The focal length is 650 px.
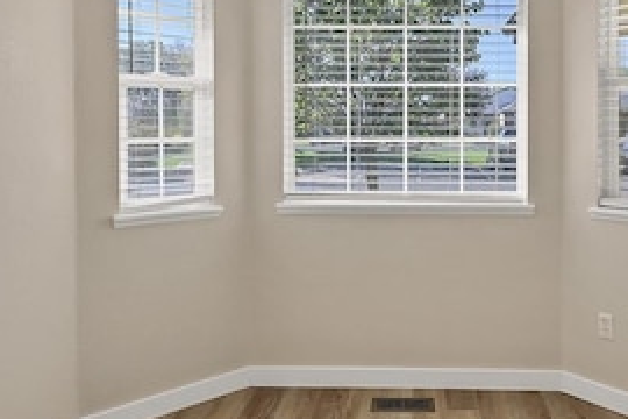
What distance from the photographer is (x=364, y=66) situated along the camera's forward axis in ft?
11.3

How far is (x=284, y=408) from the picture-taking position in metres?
3.41

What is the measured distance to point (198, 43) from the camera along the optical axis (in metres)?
3.38

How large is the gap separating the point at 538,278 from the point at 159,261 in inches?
75.5

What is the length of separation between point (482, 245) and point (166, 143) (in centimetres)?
169

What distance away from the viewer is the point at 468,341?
3488 millimetres

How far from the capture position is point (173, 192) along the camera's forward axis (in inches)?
133

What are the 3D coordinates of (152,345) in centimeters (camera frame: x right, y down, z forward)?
(-74, 63, 336)

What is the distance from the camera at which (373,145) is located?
138 inches

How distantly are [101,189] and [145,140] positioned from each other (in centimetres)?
31

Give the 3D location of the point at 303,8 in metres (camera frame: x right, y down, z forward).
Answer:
(-0.05, -1.09, 3.46)

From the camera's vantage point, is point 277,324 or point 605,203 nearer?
point 605,203

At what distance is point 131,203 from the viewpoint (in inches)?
127

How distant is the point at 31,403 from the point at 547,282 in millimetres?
2408

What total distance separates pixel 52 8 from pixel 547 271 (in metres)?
2.65

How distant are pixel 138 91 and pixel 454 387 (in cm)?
220

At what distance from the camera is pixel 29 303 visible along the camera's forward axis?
2.79 metres

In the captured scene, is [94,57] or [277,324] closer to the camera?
[94,57]

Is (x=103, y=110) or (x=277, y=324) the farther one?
(x=277, y=324)

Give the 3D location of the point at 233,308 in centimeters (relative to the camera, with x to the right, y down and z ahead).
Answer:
(-40, 50, 363)

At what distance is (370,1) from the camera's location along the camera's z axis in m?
3.38
